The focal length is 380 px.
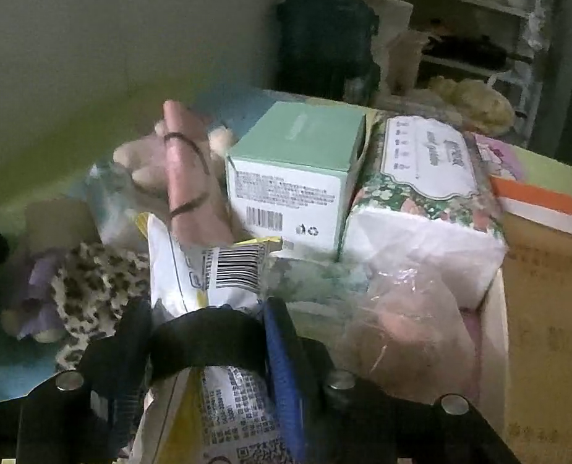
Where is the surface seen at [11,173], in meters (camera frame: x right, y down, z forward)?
(-0.270, -0.056, 0.304)

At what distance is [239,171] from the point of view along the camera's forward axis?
19.7 cm

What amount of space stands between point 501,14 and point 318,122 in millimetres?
2118

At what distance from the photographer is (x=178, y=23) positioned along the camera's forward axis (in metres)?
0.549

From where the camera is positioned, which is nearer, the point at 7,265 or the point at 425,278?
the point at 425,278

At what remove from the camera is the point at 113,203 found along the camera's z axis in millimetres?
186

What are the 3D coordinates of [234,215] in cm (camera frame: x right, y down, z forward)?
(-2.9, -0.9, 21.5)

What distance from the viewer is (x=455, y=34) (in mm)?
1649

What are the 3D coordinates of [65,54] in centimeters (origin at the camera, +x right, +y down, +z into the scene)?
(-25.2, -21.1, 35.7)

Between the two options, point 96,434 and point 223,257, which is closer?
point 96,434

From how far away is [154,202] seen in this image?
210mm

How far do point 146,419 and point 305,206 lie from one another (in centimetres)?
13.3

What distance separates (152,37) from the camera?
498 mm

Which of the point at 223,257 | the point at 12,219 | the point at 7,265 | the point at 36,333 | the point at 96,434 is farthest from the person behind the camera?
the point at 12,219

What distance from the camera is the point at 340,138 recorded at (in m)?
0.209

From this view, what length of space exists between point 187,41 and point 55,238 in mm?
525

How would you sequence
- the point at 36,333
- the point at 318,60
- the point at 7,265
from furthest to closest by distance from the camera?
the point at 318,60 → the point at 7,265 → the point at 36,333

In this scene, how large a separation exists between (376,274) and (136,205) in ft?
0.424

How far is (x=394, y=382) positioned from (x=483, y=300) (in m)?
0.089

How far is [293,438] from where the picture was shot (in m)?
0.074

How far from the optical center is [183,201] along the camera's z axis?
0.188 meters

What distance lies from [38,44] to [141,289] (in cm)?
34.2

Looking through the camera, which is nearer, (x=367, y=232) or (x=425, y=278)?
(x=425, y=278)
